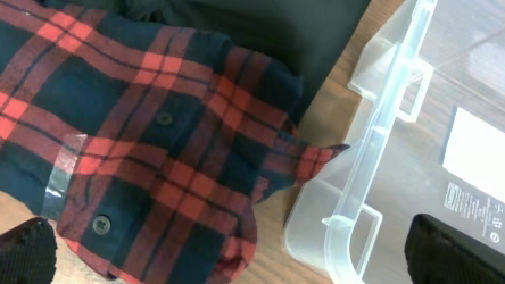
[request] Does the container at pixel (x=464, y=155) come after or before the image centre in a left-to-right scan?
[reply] after
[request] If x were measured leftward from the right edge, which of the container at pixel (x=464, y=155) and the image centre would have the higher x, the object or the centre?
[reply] the centre
